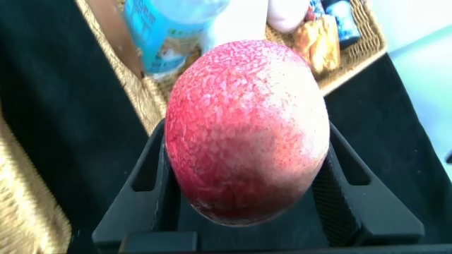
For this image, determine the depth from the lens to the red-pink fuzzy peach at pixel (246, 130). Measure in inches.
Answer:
2.8 inches.
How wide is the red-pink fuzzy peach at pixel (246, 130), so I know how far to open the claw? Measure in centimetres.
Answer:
6.2 centimetres.
